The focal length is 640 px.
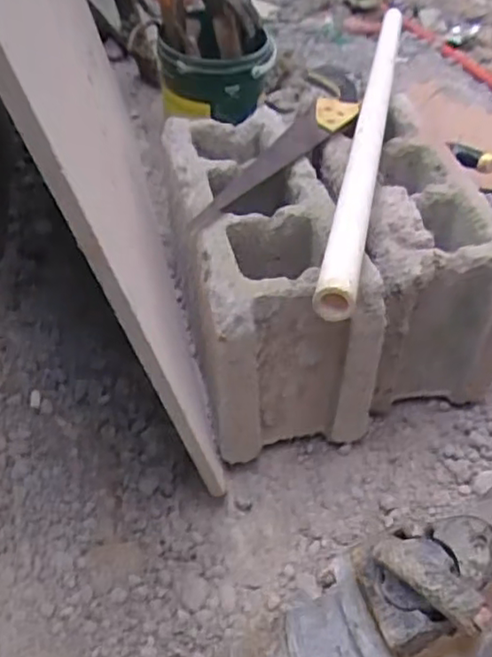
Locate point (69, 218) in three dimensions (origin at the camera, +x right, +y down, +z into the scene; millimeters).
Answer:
(-97, -60, 360)

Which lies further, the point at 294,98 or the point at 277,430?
the point at 294,98

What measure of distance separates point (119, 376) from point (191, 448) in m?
0.212

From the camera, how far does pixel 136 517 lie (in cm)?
59.6

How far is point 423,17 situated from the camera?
1.663m

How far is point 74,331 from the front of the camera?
30.17 inches

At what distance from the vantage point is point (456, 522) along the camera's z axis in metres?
0.226

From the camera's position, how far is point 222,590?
21.99 inches

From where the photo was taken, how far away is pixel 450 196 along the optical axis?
0.681 m

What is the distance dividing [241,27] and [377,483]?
0.705 meters

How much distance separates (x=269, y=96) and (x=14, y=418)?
37.16 inches

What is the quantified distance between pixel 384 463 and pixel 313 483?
0.258ft

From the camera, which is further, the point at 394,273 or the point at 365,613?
the point at 394,273

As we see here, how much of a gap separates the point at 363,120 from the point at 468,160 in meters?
0.369

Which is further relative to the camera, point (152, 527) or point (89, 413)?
point (89, 413)

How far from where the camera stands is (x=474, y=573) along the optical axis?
0.210 meters

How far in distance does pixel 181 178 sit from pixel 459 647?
571mm

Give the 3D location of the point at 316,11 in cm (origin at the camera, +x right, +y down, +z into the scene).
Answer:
(18.8, -82.9, 169.2)

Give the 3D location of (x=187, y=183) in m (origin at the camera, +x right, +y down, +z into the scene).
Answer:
(-0.061, -0.151, 0.680)

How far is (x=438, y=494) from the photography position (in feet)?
2.087

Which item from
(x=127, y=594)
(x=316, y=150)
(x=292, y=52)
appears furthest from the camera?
(x=292, y=52)

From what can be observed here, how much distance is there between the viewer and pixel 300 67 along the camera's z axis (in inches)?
58.26

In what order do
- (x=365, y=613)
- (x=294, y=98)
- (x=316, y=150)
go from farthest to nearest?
(x=294, y=98) → (x=316, y=150) → (x=365, y=613)
